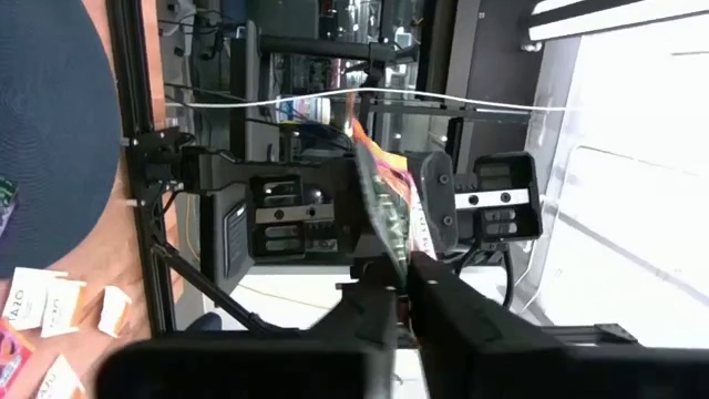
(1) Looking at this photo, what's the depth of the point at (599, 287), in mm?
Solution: 3116 millimetres
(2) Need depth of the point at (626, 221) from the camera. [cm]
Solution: 288.5 centimetres
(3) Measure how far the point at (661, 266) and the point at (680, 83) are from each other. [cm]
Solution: 129.8 centimetres
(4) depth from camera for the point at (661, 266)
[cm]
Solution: 260.4 centimetres
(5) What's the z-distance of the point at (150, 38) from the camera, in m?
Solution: 0.605 metres
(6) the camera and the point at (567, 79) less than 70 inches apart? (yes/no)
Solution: no
